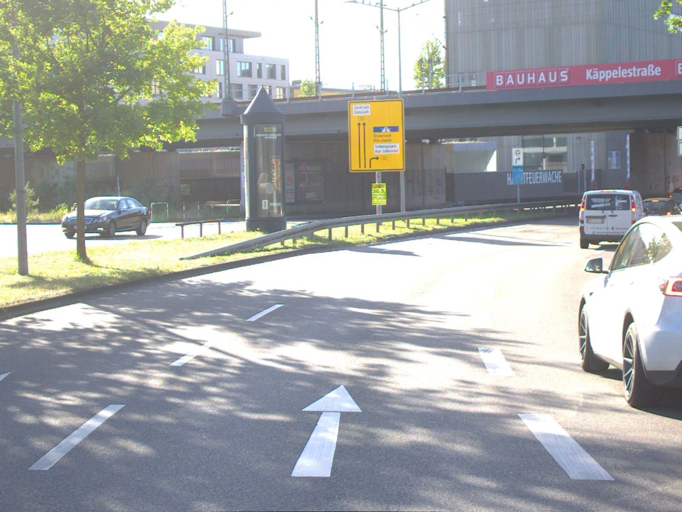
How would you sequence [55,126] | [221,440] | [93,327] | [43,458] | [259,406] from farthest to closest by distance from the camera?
[55,126] → [93,327] → [259,406] → [221,440] → [43,458]

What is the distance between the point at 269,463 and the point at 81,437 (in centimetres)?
166

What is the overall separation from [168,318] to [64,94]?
26.0 feet

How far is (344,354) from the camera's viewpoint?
16.8m

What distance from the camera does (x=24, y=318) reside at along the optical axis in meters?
20.2

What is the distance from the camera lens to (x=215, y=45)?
115ft

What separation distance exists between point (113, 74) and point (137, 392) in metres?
19.6

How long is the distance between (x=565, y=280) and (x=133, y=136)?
394 inches

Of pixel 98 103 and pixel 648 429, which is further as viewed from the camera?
pixel 98 103

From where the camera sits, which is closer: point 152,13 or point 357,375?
point 357,375

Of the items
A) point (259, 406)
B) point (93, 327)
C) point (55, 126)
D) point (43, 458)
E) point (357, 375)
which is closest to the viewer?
point (43, 458)

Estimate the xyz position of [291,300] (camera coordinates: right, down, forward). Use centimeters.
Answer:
(-85, 76, 2525)

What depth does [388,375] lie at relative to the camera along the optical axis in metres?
14.8

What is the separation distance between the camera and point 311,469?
924 centimetres

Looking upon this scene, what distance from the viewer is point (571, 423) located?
456 inches

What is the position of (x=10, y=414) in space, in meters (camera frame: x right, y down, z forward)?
(-2.58, 1.23, 11.37)

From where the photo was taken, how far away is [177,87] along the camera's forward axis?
3453 centimetres

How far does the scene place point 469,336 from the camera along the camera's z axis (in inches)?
767

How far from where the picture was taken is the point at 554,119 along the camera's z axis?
79.3 meters

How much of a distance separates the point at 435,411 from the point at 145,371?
142 inches

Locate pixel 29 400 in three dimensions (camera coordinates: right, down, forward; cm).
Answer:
(-260, 120, 1219)

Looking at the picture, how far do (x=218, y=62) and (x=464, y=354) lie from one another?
64.7ft
